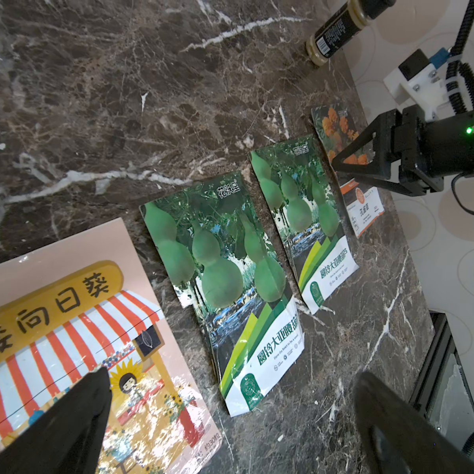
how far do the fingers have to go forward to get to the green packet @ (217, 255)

Roughly 12.9 cm ahead of the tips.

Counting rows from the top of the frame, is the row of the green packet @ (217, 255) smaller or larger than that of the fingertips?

The row number is smaller for the green packet @ (217, 255).

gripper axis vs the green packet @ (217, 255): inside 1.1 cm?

No

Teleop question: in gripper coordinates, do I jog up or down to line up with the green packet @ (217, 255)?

Shift down.

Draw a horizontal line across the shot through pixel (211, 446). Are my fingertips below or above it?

In the shot, the fingertips are above pixel (211, 446).

